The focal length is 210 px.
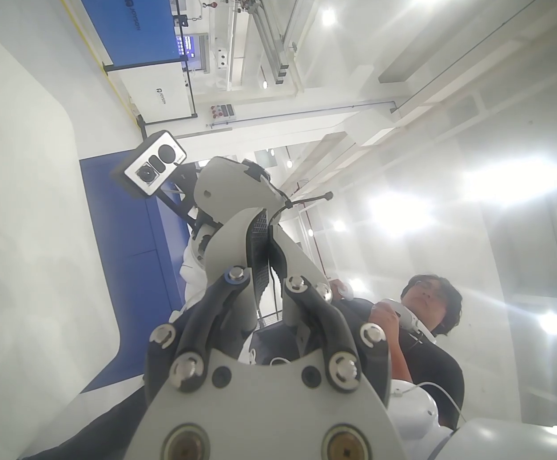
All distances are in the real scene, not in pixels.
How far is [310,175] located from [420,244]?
4793 millimetres

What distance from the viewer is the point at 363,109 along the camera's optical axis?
5680 mm

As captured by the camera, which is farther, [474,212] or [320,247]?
[320,247]

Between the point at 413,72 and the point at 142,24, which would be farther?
the point at 413,72

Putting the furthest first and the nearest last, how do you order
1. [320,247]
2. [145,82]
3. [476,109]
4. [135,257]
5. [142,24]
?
[320,247], [476,109], [145,82], [142,24], [135,257]

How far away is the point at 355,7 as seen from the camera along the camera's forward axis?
13.260 ft

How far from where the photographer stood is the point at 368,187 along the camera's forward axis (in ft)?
23.803

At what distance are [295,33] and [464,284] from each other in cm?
727.6

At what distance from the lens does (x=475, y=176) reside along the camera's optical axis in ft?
16.686

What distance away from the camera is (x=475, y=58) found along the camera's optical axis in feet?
12.560

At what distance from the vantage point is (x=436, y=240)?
19.330 ft

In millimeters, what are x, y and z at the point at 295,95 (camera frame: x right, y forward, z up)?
(397, 4984, 3188)

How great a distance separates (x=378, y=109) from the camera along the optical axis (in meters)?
5.766

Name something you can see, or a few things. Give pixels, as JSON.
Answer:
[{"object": "thin black zip tie", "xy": [306, 199]}]

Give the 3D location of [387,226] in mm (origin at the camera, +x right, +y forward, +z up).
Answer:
(3534, 6911, 115)

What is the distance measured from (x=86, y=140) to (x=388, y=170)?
23.868 ft

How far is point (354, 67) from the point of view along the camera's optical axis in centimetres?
550.5

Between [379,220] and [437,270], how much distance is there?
2142mm
